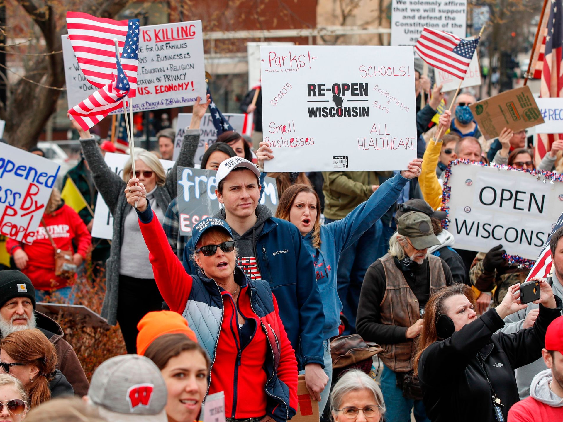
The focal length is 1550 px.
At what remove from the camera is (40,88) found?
906 inches

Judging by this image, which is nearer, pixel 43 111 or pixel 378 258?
pixel 378 258

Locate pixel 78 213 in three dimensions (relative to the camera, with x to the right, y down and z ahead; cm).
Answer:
(-259, 4, 1971)

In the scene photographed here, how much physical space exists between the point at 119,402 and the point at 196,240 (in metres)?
3.37

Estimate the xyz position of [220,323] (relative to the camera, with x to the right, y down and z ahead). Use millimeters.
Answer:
(-306, 563, 7715)

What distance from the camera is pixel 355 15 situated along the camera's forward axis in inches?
2119

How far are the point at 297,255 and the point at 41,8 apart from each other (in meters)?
14.2

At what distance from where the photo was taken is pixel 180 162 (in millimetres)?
12958

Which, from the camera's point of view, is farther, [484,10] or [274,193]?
[484,10]

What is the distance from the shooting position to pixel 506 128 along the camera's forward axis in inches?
670

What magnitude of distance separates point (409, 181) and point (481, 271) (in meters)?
2.16

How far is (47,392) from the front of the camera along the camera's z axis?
880 centimetres

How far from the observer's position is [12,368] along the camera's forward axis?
8838mm

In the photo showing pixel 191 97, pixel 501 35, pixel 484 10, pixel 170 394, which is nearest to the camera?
pixel 170 394

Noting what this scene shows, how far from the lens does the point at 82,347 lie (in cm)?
1347

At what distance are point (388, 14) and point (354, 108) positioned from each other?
1513 inches

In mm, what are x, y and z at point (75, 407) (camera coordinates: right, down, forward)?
(-605, 577, 4531)

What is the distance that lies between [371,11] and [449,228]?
104 feet

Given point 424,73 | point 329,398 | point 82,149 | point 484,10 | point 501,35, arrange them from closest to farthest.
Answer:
1. point 329,398
2. point 82,149
3. point 424,73
4. point 484,10
5. point 501,35

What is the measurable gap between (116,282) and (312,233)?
2760 millimetres

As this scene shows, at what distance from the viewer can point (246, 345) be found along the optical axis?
306 inches

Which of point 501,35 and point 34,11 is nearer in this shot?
point 34,11

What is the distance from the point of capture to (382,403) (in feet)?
27.2
